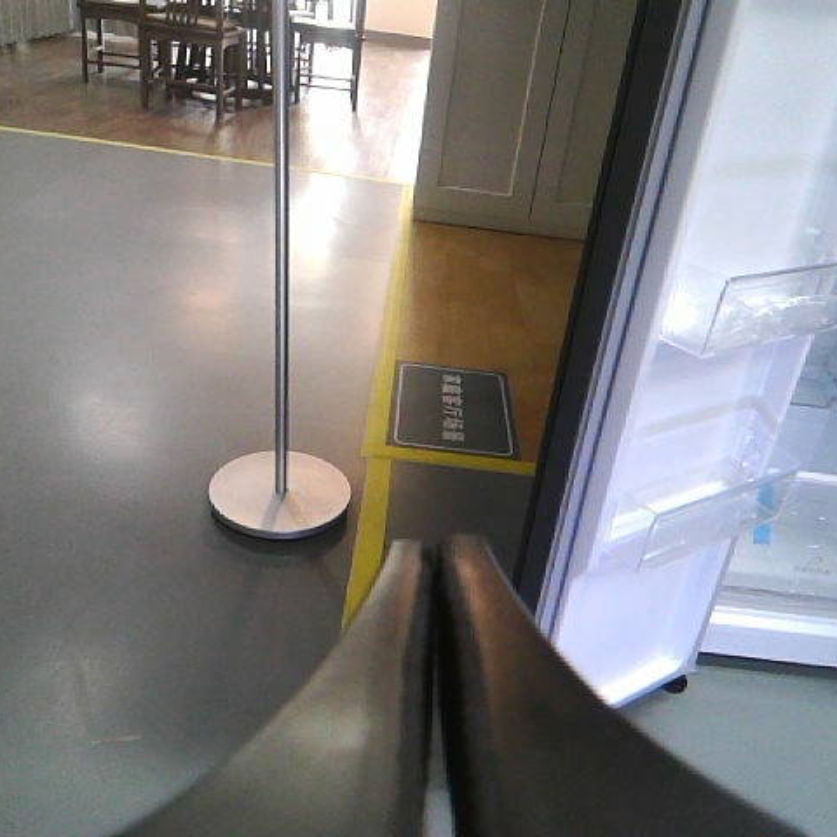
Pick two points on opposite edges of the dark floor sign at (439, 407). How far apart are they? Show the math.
True size ≈ 29.7 cm
Edge pixels: (394, 402), (512, 416)
Apparent size = √((512 − 394)² + (416 − 402)²) = 119 px
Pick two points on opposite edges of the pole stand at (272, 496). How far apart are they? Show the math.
True size ≈ 26.5 cm
Edge pixels: (210, 496), (349, 496)
Apparent size = 349 − 210 = 139 px
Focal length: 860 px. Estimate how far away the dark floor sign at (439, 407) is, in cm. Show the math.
Depth = focal length × true size ÷ apparent size = 860 × 29.7 ÷ 119 = 214.6 cm
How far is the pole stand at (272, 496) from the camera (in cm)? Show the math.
Depth = focal length × true size ÷ apparent size = 860 × 26.5 ÷ 139 = 164.0 cm
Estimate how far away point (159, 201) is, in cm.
338.7
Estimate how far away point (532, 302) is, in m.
2.911
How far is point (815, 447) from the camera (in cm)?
161.1
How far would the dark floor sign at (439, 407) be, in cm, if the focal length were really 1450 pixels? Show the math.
Depth = focal length × true size ÷ apparent size = 1450 × 29.7 ÷ 119 = 361.9 cm
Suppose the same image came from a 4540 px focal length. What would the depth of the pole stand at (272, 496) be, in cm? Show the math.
Depth = focal length × true size ÷ apparent size = 4540 × 26.5 ÷ 139 = 865.5 cm
